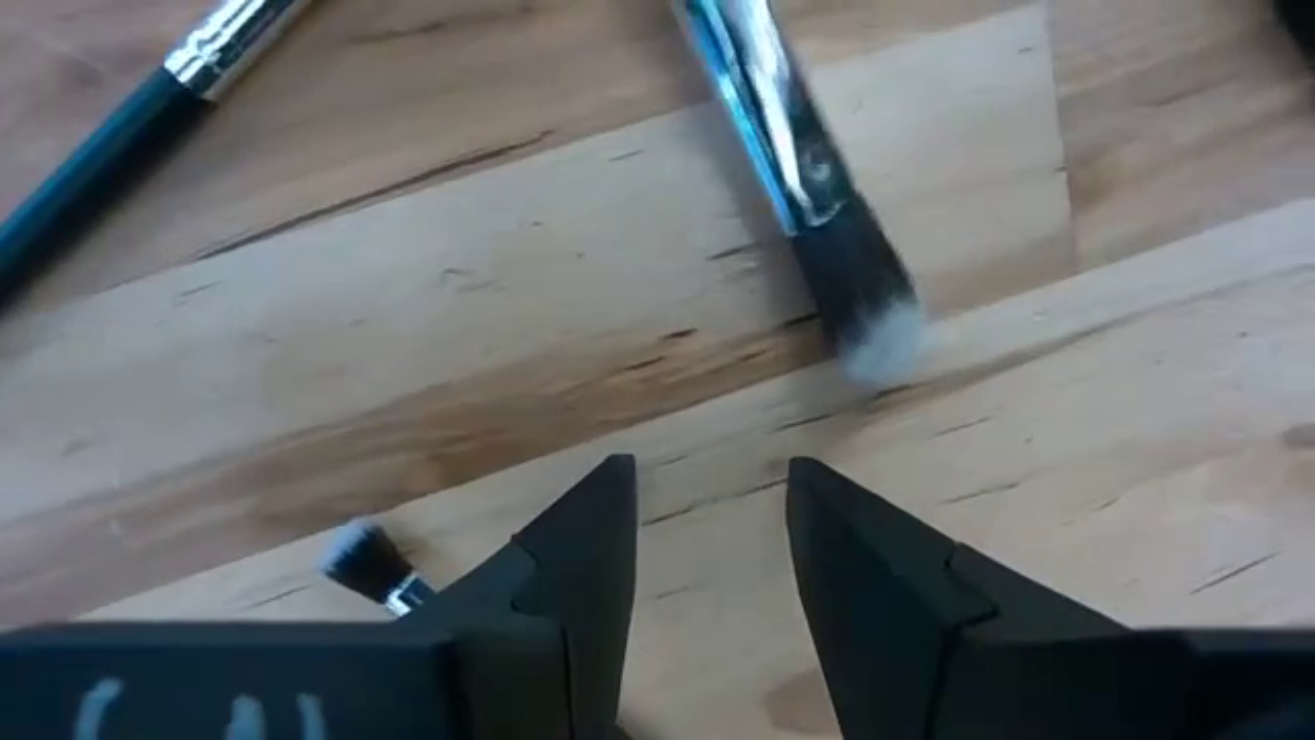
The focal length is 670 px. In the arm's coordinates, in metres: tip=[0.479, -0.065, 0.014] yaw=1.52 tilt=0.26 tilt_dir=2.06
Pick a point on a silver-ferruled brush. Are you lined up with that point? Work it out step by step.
Silver-ferruled brush: pixel (810, 186)
Where the gripper would land: (720, 487)
Gap right in the picture ≈ 0.012 m
Gap up in the picture ≈ 0.049 m
Picture right, in the arm's axes = (cos(yaw), sin(yaw)) = (cos(1.52), sin(1.52)) = (0.051, 0.999)
Picture up, in the arm's axes = (-sin(yaw), cos(yaw)) = (-0.999, 0.051)
Move = gap right × picture right + gap up × picture up = 0.012 × (0.051, 0.999) + 0.049 × (-0.999, 0.051) = (-0.048, 0.014) m
Target = tip + move = (0.479, -0.065) + (-0.048, 0.014) = (0.431, -0.051) m
Length of the move = √((-0.048)² + 0.014²) = 0.050 m
Lined up (within 0.02 m)? 0.050 ≥ 0.02, so no
